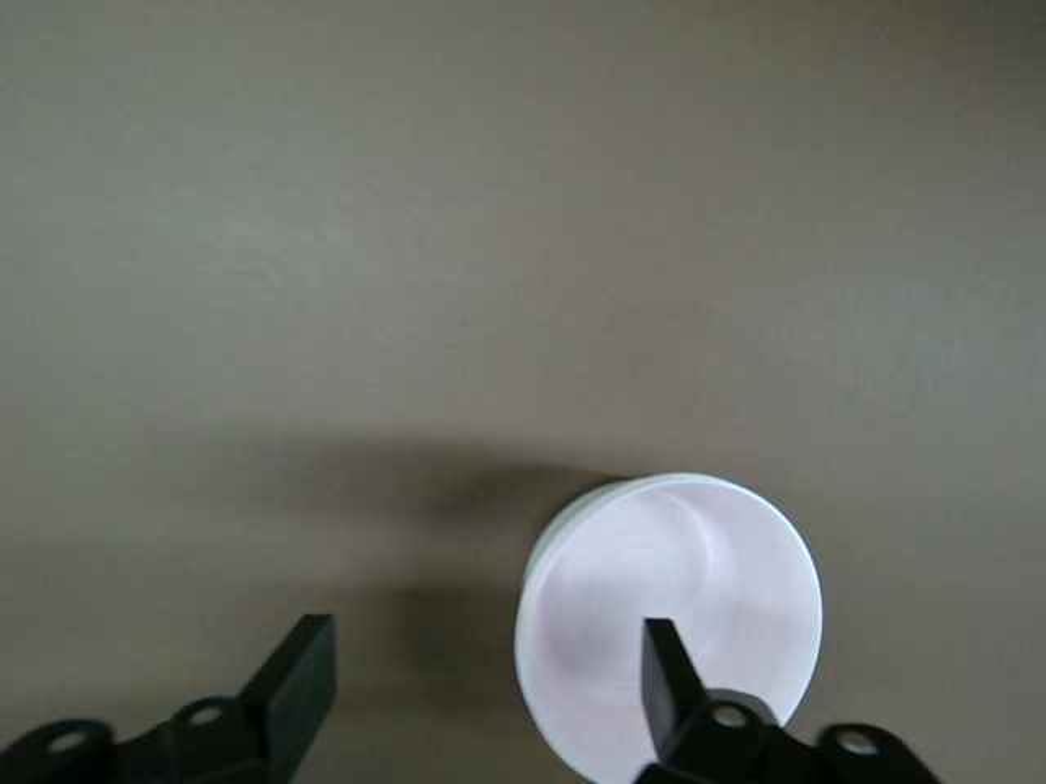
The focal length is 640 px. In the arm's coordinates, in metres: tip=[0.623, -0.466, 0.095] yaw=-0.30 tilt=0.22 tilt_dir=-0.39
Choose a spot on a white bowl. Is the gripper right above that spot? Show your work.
White bowl: at (688, 547)
Going straight down, the gripper lands at: (452, 529)
Offset right in the image ≈ 0.096 m
Offset up in the image ≈ -0.011 m
Image right, in the arm's axes = (cos(yaw), sin(yaw)) = (cos(-0.30), sin(-0.30)) = (0.955, -0.296)
Image up, in the arm's axes = (-sin(yaw), cos(yaw)) = (0.296, 0.955)
Move = offset right × image right + offset up × image up = 0.096 × (0.955, -0.296) + (-0.011) × (0.296, 0.955) = (0.088, -0.039) m
Goal = tip + move = (0.623, -0.466) + (0.088, -0.039) = (0.711, -0.505) m
Distance to move = √(0.088² + (-0.039)²) = 0.096 m
Lined up (within 0.02 m)? 0.096 ≥ 0.02, so no
